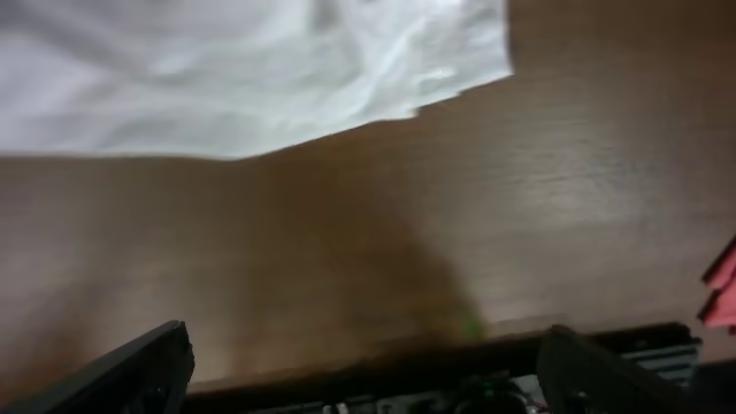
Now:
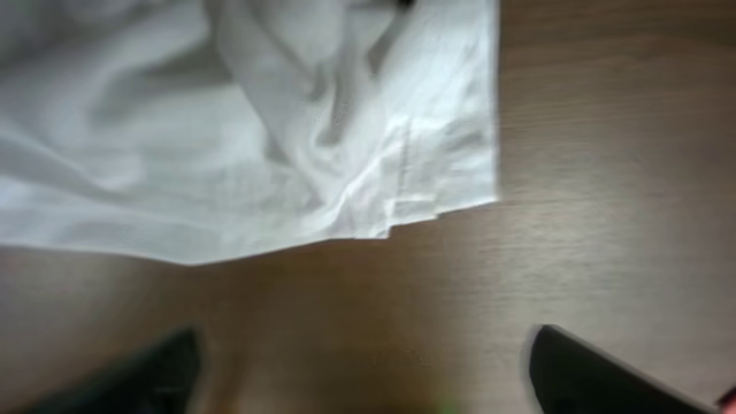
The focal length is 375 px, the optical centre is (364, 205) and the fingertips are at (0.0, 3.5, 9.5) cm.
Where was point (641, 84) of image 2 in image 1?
out of view
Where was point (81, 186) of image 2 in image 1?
[139, 74]
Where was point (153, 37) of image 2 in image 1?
out of view
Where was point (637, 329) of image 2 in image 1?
[634, 207]
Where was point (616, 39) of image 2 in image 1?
out of view
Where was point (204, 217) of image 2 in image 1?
[250, 103]
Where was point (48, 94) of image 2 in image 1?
out of view
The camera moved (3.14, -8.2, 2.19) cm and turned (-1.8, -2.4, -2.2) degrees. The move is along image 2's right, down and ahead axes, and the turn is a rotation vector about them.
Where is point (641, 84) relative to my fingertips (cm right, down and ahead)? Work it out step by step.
Same point in image 1: out of view, so can't triangulate
Estimated depth ≈ 17.6 cm
Right of the camera ≈ 13.2 cm
Down from the camera ≈ -5.8 cm
Offset = (right, down, depth) - fingertips = (13.2, -5.8, 17.6) - (0.0, 3.5, 9.5) = (13.2, -9.3, 8.1) cm
Would the fingertips close on that exact spot? no
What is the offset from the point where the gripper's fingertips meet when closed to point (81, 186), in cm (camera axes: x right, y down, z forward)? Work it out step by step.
Same point in image 1: (139, 74)
Lens distortion: small
Corrected for the turn = (139, 74) rotated by (1.8, 2.4, 2.2) degrees = (163, 56)
Disparity in y = 56 - 186 = -130 px
Pixels from centre = 56 - 205 = -149 px
Depth = (focal length * move down - pixels from centre * move ahead) / disparity = (375 * (-8.2) - (-149) * 2.19) / (-130) = (-3075 - (-326.31)) / (-130) = -2748.69 / (-130) = 21.1 cm
Right of the camera ≈ -16.2 cm
Down from the camera ≈ -1.1 cm
Offset = (right, down, depth) - fingertips = (-16.2, -1.1, 21.1) - (0.0, 3.5, 9.5) = (-16.2, -4.6, 11.6) cm
Would the fingertips close on that exact spot? no
